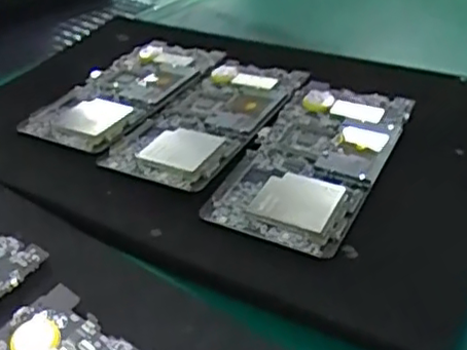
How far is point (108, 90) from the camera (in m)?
0.44
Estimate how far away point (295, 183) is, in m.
0.36
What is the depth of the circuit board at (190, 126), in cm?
41.0
